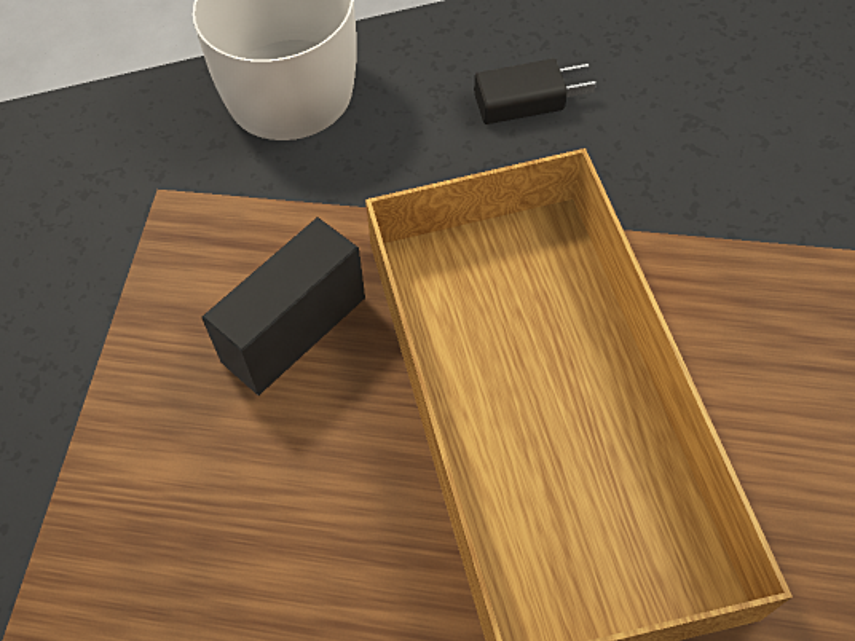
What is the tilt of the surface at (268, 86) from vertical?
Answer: 2°
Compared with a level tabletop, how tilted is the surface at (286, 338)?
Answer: 90°
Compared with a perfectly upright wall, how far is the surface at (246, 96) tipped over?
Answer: 3°
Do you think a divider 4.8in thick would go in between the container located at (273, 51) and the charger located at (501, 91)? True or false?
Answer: false
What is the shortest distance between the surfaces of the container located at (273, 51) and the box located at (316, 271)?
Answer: 3.2in
